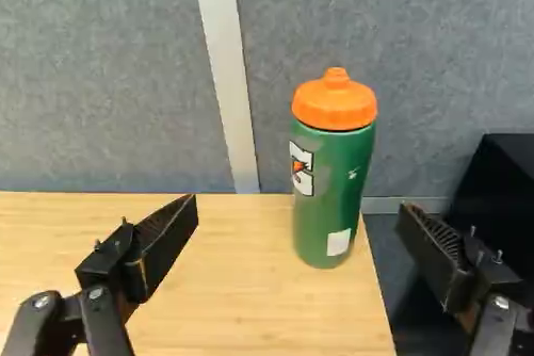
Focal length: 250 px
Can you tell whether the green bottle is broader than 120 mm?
no
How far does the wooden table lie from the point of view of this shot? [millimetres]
about 248 mm
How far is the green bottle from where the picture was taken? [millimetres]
about 221 mm
